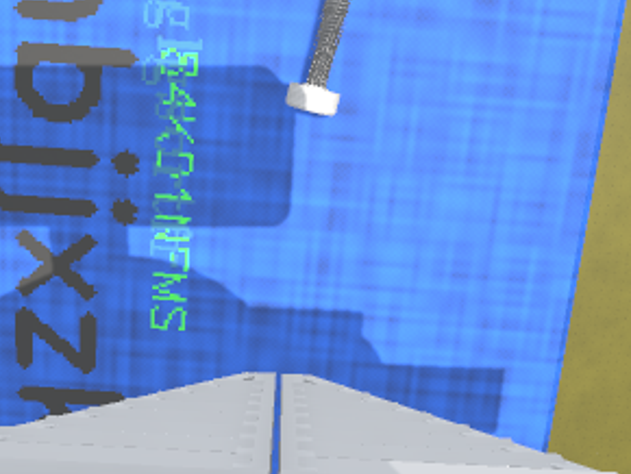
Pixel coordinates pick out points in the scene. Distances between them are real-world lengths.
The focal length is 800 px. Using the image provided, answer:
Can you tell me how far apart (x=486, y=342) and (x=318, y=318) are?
3.5 centimetres

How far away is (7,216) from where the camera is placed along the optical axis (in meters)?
0.15

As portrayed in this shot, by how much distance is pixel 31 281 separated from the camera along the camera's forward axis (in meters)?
0.16

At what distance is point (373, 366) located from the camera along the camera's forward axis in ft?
0.55

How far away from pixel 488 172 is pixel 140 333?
0.08 m

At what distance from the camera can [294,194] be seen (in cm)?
15.8

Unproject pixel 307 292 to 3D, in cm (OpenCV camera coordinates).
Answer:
(-0.2, 1.1, 16.2)

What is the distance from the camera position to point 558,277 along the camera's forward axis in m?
0.16

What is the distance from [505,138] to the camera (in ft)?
0.52

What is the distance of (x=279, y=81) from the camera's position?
0.15 metres

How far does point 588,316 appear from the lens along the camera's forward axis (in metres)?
0.88

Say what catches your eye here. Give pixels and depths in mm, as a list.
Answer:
- bolt (323, 55): 145 mm

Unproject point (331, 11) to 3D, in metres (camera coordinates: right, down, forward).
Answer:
(0.003, -0.040, 0.145)
